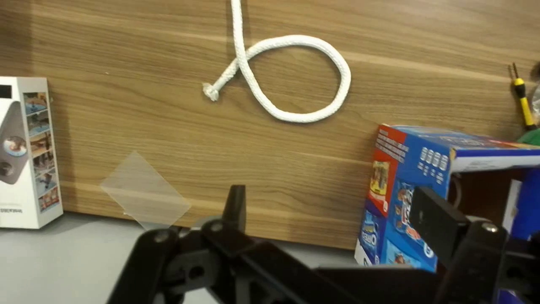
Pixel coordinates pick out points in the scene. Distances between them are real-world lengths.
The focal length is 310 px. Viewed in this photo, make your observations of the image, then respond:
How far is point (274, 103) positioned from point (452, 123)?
28.6 centimetres

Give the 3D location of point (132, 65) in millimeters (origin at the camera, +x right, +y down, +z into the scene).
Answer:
(-217, -139, 484)

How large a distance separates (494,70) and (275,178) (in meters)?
0.376

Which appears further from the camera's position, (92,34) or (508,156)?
(92,34)

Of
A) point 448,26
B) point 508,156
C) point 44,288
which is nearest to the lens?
point 508,156

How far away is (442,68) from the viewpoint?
1.551 feet

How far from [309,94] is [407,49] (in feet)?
0.530

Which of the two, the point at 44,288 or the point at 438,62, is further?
the point at 438,62

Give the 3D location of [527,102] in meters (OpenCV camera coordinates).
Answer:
(0.395, -0.080, 0.478)

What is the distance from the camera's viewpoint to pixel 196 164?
1.700 feet

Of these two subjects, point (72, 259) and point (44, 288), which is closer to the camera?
point (44, 288)

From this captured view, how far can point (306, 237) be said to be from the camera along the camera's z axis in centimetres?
54.4

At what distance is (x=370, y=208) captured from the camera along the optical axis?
0.484m

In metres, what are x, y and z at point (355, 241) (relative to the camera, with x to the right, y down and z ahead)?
(0.147, 0.154, 0.544)

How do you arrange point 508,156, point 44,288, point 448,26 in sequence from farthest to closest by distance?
point 448,26
point 44,288
point 508,156

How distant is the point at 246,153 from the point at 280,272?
0.430 metres

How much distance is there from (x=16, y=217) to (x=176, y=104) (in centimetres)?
30.4

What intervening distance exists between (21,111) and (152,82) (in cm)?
18.5

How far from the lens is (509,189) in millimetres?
355

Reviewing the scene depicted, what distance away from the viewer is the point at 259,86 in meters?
0.486

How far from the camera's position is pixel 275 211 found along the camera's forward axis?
21.04 inches

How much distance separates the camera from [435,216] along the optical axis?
0.450ft

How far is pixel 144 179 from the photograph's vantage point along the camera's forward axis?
0.527m
